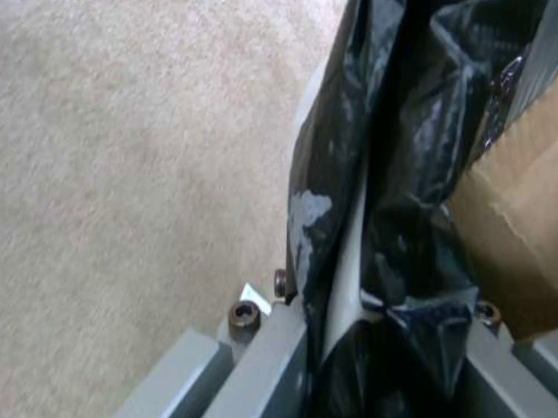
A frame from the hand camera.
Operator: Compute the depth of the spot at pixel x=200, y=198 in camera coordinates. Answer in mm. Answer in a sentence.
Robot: Along the camera's viewing axis, the spot at pixel x=200, y=198 is 468 mm out.
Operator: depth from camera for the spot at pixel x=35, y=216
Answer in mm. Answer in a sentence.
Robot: The spot at pixel x=35, y=216 is at a depth of 351 mm.
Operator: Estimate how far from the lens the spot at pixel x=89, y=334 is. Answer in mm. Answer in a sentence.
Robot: As far as I can tell, the spot at pixel x=89, y=334 is 367 mm from the camera.
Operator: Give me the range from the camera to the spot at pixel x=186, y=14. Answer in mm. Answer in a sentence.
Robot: In this image, the depth of the spot at pixel x=186, y=14 is roughly 486 mm.
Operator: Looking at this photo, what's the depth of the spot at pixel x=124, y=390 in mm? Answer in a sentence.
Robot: From where the picture was taken, the spot at pixel x=124, y=390 is about 381 mm away.
